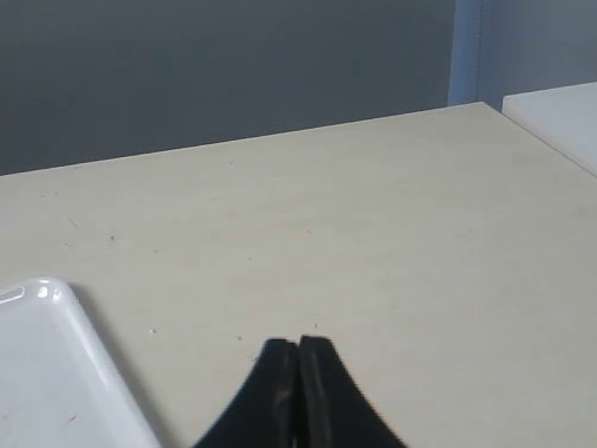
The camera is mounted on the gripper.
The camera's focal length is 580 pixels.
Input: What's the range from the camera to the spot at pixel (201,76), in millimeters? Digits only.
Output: 749
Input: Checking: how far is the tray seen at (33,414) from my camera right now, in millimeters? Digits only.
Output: 344
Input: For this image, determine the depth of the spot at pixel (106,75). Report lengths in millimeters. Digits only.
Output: 708
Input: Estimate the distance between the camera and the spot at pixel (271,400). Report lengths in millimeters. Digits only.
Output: 90
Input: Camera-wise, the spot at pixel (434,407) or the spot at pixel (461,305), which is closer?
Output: spot at pixel (434,407)
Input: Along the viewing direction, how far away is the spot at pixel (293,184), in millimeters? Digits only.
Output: 551
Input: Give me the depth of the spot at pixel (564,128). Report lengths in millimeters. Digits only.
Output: 597
